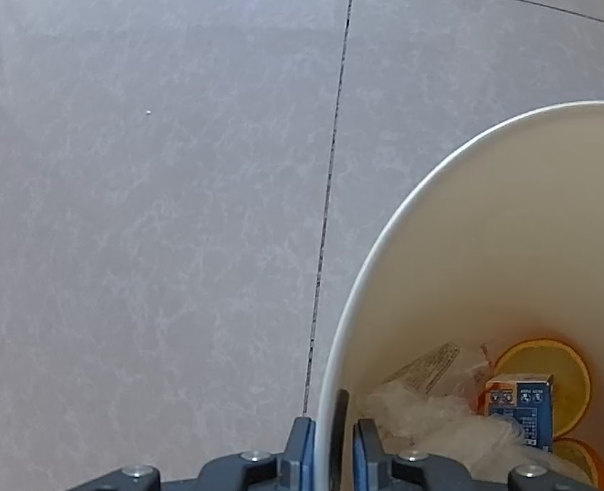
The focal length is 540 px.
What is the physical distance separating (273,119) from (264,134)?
1.8 centimetres

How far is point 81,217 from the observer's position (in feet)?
1.483

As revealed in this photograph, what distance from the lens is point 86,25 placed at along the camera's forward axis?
1.767 feet

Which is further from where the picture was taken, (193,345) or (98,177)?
(98,177)

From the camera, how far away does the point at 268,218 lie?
446mm

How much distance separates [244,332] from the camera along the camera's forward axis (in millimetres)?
412

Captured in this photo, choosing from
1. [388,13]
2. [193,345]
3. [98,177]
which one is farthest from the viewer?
[388,13]

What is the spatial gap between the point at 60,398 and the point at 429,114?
1.321 ft

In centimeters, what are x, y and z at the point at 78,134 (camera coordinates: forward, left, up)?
(48.4, 21.3, 10.9)

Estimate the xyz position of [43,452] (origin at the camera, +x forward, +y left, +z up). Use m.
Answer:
(0.381, 0.211, -0.159)

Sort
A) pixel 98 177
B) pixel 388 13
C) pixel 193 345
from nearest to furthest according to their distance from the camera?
pixel 193 345, pixel 98 177, pixel 388 13

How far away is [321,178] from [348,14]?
20.2 cm

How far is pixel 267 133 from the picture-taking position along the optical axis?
477 mm

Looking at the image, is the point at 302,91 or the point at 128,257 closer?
the point at 128,257

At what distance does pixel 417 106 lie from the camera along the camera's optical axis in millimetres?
486

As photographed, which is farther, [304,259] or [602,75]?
[602,75]

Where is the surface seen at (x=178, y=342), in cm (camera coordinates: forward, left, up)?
(41.0, 9.6, -7.3)

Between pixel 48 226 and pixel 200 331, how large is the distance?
175mm

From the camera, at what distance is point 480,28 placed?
526 millimetres

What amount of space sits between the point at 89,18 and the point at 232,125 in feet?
0.792

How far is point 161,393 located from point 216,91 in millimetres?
276

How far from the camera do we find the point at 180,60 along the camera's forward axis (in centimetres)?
51.2

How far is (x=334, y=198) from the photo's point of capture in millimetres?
452
